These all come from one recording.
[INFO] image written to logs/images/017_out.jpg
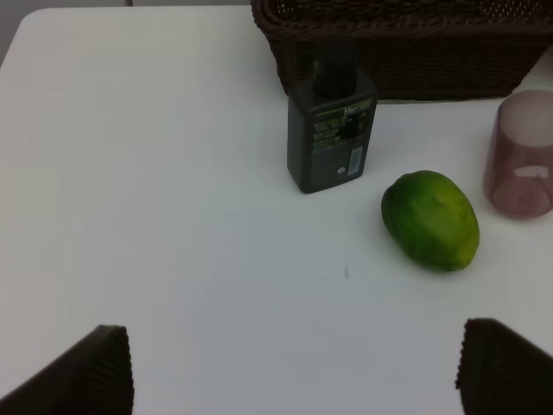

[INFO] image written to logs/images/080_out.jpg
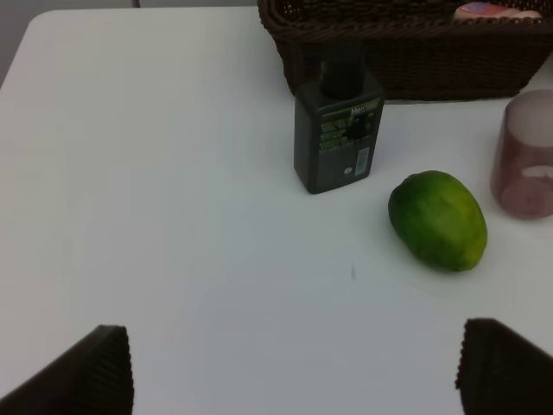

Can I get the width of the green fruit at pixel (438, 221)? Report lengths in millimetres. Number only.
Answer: 51
